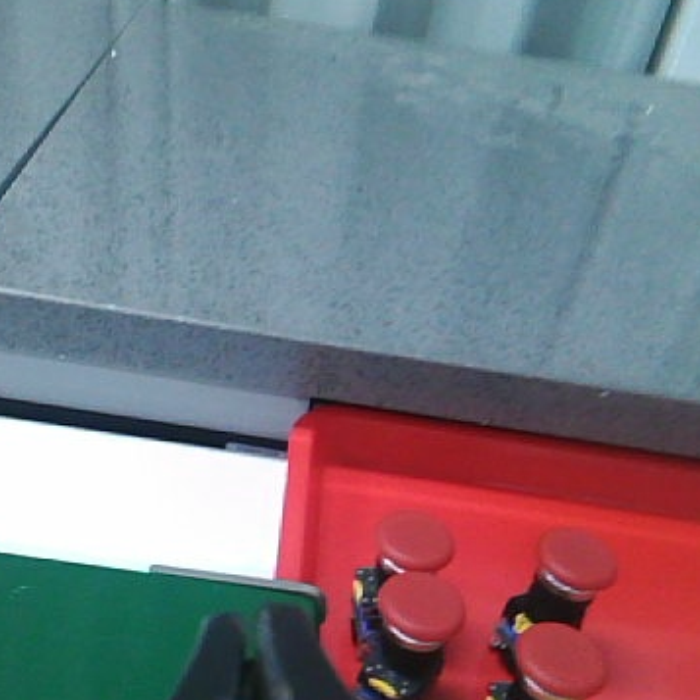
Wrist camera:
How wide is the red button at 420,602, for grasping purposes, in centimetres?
3.7cm
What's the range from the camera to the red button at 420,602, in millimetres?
420mm
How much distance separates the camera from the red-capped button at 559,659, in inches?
15.9in
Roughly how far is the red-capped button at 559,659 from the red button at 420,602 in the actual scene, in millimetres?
61mm
